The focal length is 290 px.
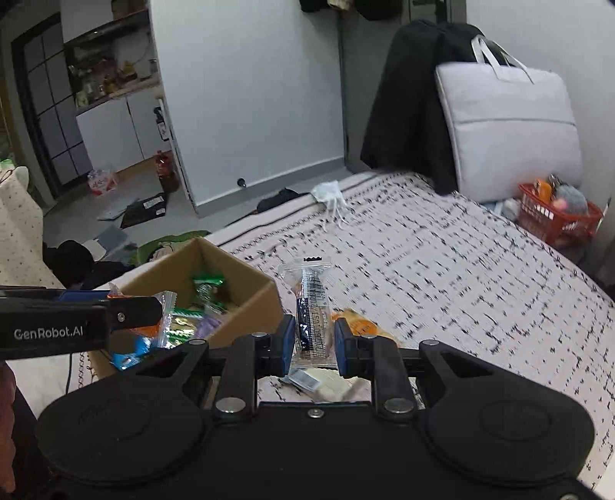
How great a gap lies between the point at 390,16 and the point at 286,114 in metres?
0.733

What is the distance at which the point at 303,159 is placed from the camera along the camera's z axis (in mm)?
1577

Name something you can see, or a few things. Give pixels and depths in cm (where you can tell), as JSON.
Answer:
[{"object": "clear-wrapped biscuit", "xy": [311, 312]}, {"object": "dark coat", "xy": [408, 104], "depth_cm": 49.6}, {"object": "red basket", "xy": [557, 219], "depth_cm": 36.1}, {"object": "white quilted bag", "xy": [507, 131], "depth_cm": 43.7}]

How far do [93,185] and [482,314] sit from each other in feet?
8.547

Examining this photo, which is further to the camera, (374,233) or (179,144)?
(179,144)

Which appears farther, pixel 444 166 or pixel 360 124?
pixel 360 124

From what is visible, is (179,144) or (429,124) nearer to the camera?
(429,124)

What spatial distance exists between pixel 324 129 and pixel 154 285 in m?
1.435

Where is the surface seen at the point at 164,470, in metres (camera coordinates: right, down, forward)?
(-0.026, 0.037, 0.033)

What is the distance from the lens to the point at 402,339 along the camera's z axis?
0.312 m

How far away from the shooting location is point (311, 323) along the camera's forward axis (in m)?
0.135

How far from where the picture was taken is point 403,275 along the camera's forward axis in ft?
1.266

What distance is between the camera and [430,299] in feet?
1.136

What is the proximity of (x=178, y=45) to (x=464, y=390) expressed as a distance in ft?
4.653

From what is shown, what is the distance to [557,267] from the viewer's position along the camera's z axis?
0.339 meters

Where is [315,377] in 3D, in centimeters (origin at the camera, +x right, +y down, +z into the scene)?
(0.0, 12.6, 27.2)

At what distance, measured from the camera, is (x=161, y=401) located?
52 mm

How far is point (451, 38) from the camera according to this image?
15.90 inches
